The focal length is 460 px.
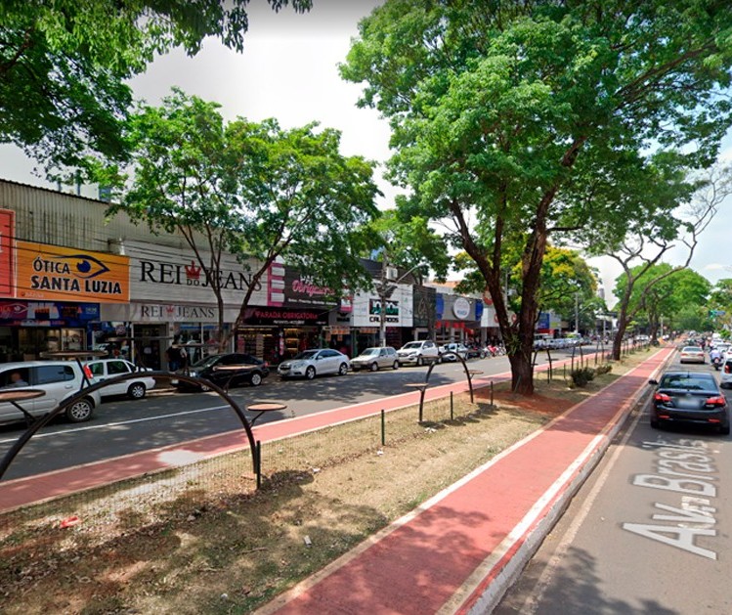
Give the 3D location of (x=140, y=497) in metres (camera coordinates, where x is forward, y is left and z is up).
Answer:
(6.19, 3.03, -2.54)

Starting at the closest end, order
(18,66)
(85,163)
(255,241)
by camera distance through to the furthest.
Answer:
1. (18,66)
2. (85,163)
3. (255,241)

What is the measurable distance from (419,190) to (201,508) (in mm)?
9843

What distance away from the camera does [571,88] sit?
1136 cm

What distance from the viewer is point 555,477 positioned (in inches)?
295

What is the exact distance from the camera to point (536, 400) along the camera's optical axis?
50.3ft

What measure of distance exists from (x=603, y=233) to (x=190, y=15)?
22.9 metres

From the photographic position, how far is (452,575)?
4.39 m

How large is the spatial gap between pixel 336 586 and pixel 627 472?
636 cm

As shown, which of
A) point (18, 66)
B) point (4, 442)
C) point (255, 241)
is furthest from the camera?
point (255, 241)

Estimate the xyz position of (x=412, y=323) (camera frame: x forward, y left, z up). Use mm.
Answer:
(40438, -4109, -1370)

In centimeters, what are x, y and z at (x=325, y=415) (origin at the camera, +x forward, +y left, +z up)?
(1305, 113, -304)

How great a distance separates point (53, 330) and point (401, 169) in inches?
612

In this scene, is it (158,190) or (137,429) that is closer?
(137,429)

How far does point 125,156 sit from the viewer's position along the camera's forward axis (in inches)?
613

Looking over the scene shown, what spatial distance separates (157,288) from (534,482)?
1927 cm

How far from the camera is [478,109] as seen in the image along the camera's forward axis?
10.9 metres

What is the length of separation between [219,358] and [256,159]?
8.14 m

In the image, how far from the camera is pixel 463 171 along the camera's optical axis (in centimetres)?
1239

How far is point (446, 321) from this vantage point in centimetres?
4675

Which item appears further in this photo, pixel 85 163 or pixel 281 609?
pixel 85 163

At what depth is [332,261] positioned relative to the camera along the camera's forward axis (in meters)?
22.2

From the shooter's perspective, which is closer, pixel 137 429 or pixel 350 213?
pixel 137 429
